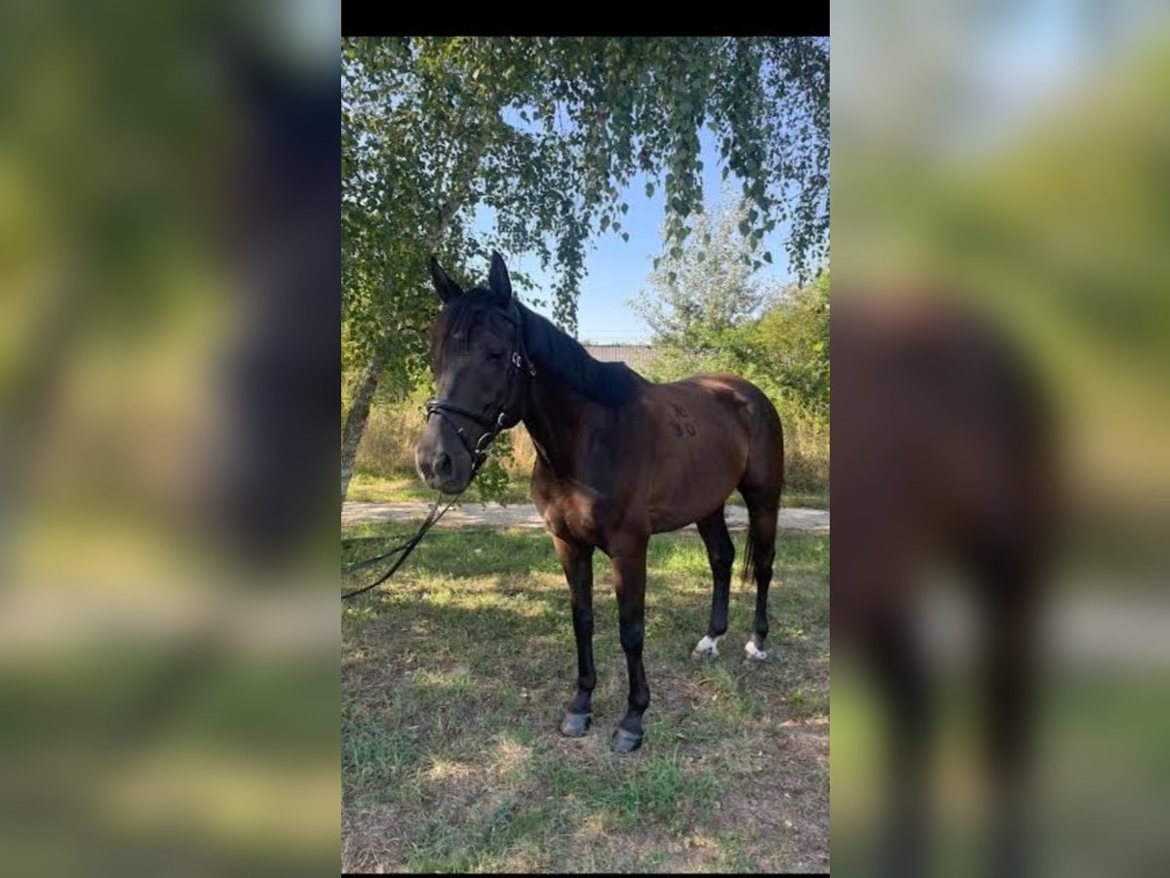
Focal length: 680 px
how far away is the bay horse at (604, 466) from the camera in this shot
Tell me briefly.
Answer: It's roughly 8.8 feet from the lens.
